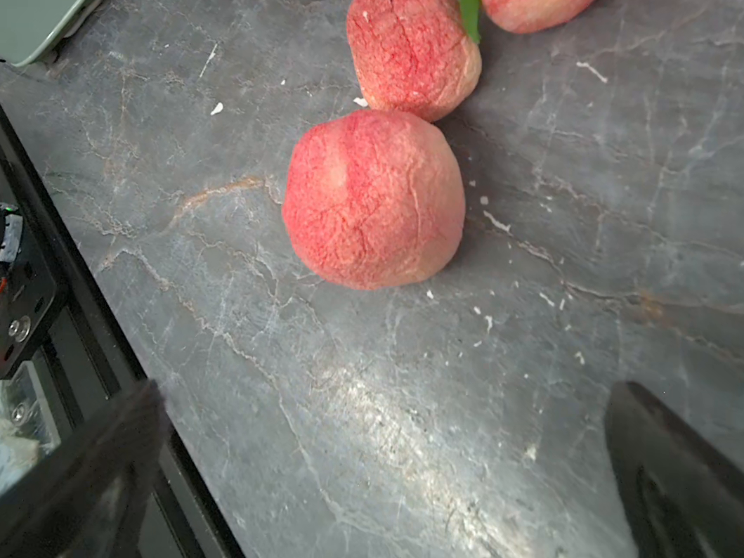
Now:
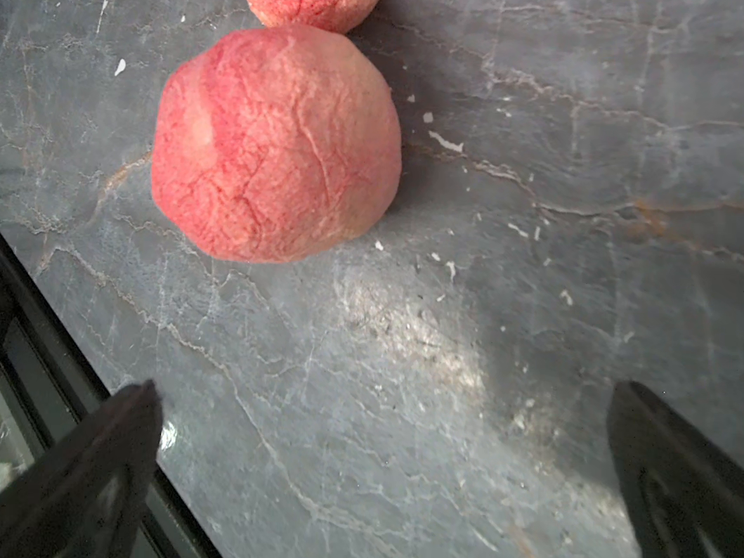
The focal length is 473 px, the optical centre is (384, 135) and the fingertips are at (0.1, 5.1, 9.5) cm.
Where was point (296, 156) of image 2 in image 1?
[403, 207]
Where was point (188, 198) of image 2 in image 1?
[317, 222]
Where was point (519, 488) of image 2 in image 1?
[525, 509]
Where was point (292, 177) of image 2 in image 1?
[397, 221]
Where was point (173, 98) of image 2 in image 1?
[314, 148]
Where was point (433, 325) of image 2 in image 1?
[467, 365]
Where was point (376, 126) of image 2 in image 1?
[454, 198]
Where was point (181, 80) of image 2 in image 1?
[322, 136]
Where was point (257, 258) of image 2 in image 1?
[349, 280]
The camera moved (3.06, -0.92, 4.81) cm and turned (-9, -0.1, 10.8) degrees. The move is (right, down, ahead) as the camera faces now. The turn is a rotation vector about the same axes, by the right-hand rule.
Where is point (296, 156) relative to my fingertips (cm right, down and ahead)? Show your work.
Match in image 1: (403, 207)
Lens distortion: small
Without the rotation = (403, 207) rotated by (9, 0.1, -10.8) degrees = (410, 128)
Disparity in x = 410 − 296 = 114 px
Pixels from centre = 410 − 384 = 26 px
Depth = (focal length × move right − pixels from centre × move ahead) ÷ disparity = (473 × 3.06 − 26 × 4.81) ÷ 114 = (1447.38 − 125.06) ÷ 114 = 1322.32 ÷ 114 = 11.6 cm
Right of the camera = (x − centre x) × depth ÷ focal length = (296 − 384) × 11.6 ÷ 473 = -2.2 cm
Down from the camera = (y − centre y) × depth ÷ focal length = (156 − 135) × 11.6 ÷ 473 = 0.5 cm
From the fingertips = (right, down, depth) − fingertips = (-2.2, 0.5, 11.6) − (0.1, 5.1, 9.5) = (-2.3, -4.6, 2.1) cm
Between the fingers? no
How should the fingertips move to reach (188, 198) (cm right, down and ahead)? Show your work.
Match in image 1: (317, 222)
Lens distortion: small
Without the rotation = (317, 222) rotated by (9, 0.1, -10.8) degrees = (329, 158)
Disparity in x = 329 − 188 = 141 px
Pixels from centre = 329 − 384 = -55 px
Depth = (focal length × move right − pixels from centre × move ahead) ÷ disparity = (473 × 3.06 − (-55) × 4.81) ÷ 141 = (1447.38 − (-264.55)) ÷ 141 = 1711.93 ÷ 141 = 12.1 cm
Right of the camera = (x − centre x) × depth ÷ focal length = (188 − 384) × 12.1 ÷ 473 = -5.0 cm
Down from the camera = (y − centre y) × depth ÷ focal length = (198 − 135) × 12.1 ÷ 473 = 1.6 cm
From the fingertips = (right, down, depth) − fingertips = (-5.0, 1.6, 12.1) − (0.1, 5.1, 9.5) = (-5.1, -3.5, 2.6) cm
Between the fingers? no
